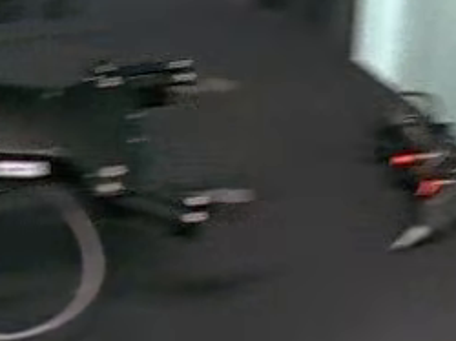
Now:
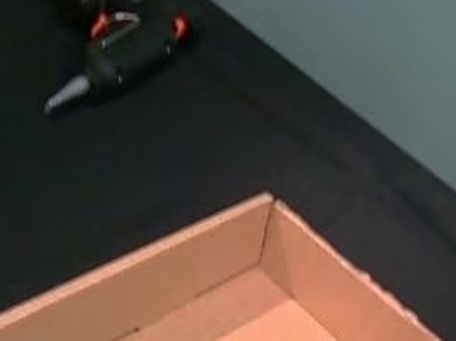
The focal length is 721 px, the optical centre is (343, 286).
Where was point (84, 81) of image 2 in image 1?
[425, 229]
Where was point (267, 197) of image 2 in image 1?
out of view
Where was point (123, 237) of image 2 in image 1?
out of view
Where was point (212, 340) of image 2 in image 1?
out of view
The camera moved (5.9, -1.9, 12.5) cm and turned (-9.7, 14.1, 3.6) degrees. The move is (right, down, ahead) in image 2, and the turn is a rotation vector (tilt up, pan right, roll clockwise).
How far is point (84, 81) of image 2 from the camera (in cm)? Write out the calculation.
Match in image 1: (425, 229)
Lens distortion: small
With the camera's turn undone = (425, 229) rotated by (9.7, -14.1, -3.6) degrees = (238, 103)
Parallax in x = 238 - 84 = 154 px
Pixels from centre = 238 - 343 = -105 px
Depth = (focal length * move right - pixels from centre * move ahead) / parallax = (721 * 5.9 - (-105) * 12.5) / 154 = (4253.9 - (-1312.5)) / 154 = 5566.4 / 154 = 36.1 cm
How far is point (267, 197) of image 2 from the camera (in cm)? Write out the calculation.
Match in image 1: out of view, so can't triangulate
Depth ≈ 30.2 cm
